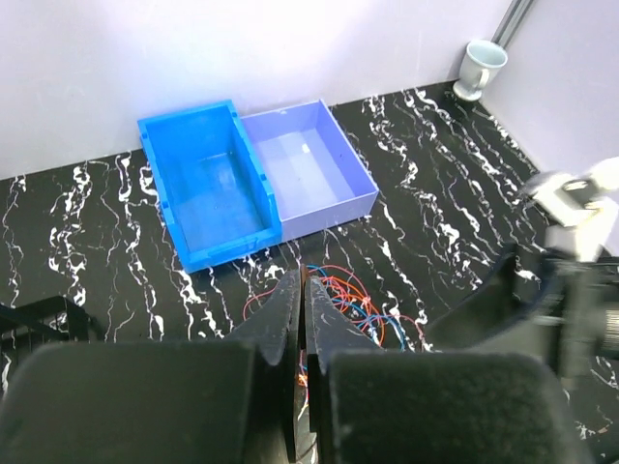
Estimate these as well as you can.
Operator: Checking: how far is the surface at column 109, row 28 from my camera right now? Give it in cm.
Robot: Approx. 50.1 cm
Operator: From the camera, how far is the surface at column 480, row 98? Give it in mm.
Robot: Approx. 850 mm
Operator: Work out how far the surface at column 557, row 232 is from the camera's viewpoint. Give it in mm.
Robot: Approx. 279 mm
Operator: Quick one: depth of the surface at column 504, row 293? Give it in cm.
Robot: Approx. 33.3 cm
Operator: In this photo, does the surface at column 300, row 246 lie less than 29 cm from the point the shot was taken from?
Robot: No
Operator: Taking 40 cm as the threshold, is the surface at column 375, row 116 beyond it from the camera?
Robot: Yes
